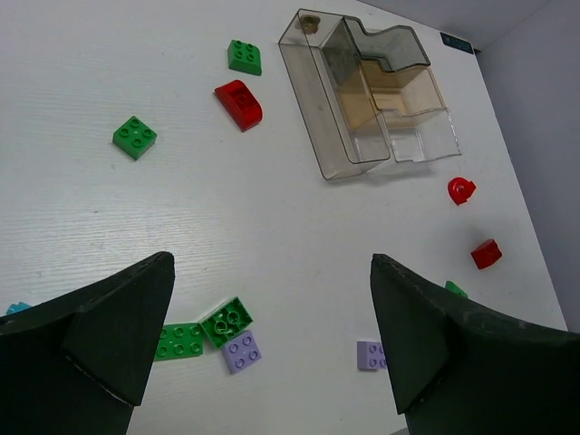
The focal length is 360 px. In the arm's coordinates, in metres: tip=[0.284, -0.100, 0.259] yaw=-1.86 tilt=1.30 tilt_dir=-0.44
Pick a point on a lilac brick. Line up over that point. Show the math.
Lilac brick: pixel (242, 350)
Spot straight below the gripper: (159, 317)
Gap right in the image ≈ 0.082 m
Gap up in the image ≈ -0.030 m
Image right, in the arm's axes = (cos(yaw), sin(yaw)) = (cos(-1.86), sin(-1.86)) = (-0.285, -0.958)
Image up, in the arm's axes = (-sin(yaw), cos(yaw)) = (0.958, -0.285)
Move = gap right × image right + gap up × image up = 0.082 × (-0.285, -0.958) + (-0.030) × (0.958, -0.285) = (-0.052, -0.070) m
Goal = tip + move = (0.284, -0.100) + (-0.052, -0.070) = (0.232, -0.170) m
Distance to move = √((-0.052)² + (-0.070)²) = 0.087 m
Lined up to begin with (within 0.02 m)? 0.087 ≥ 0.02, so no
